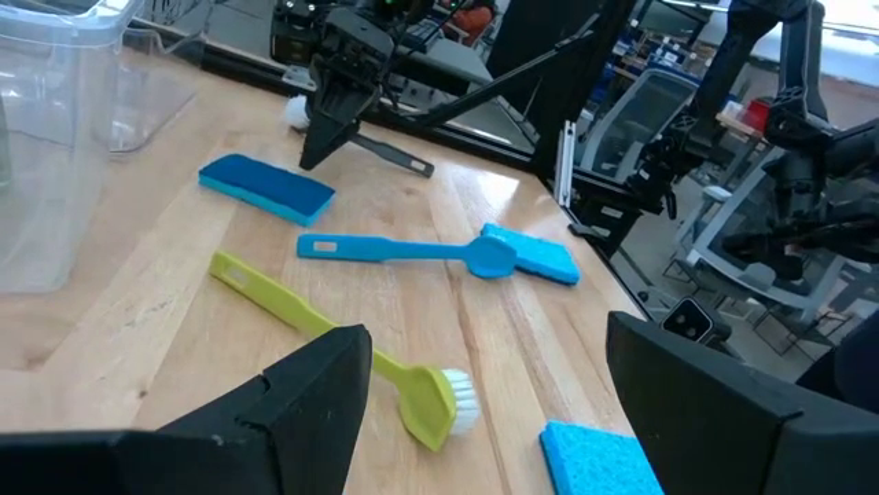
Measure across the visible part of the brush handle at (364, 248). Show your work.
Physical size ≈ 15.1 cm
Edge pixels: (297, 245), (465, 253)
Apparent size = sqrt((465 - 297)^2 + (253 - 245)^2) = 168 px
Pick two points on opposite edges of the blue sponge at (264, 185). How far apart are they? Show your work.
Physical size ≈ 10.9 cm
Edge pixels: (211, 164), (324, 209)
Apparent size = sqrt((324 - 211)^2 + (209 - 164)^2) = 122 px
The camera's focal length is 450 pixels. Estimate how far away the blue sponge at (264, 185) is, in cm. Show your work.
Distance from the camera = focal length * physical size / apparent size = 450 * 10.9 / 122 = 40.2 cm
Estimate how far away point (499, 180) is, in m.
0.688
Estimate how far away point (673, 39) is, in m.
4.939
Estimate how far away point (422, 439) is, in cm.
24.2
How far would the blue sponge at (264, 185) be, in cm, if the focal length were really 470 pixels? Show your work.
Distance from the camera = focal length * physical size / apparent size = 470 * 10.9 / 122 = 42.0 cm
